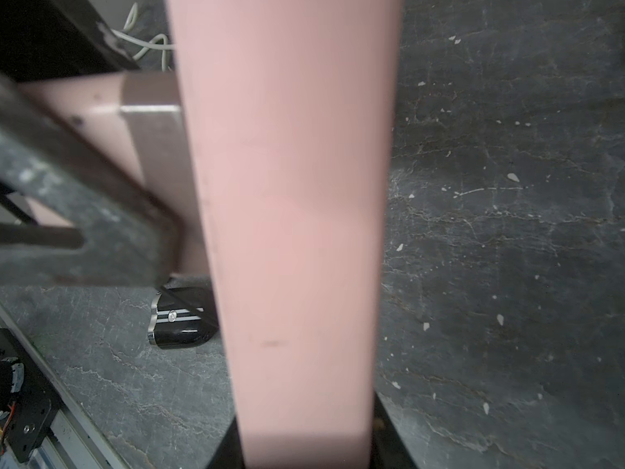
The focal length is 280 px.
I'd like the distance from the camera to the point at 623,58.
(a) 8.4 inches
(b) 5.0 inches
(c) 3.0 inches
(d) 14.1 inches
a
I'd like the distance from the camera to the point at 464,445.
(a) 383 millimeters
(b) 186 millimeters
b
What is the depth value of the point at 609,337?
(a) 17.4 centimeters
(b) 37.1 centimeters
a
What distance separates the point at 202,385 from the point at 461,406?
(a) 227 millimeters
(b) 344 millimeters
a
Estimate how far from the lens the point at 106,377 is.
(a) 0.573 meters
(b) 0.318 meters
b
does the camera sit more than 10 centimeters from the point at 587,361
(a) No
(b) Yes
b
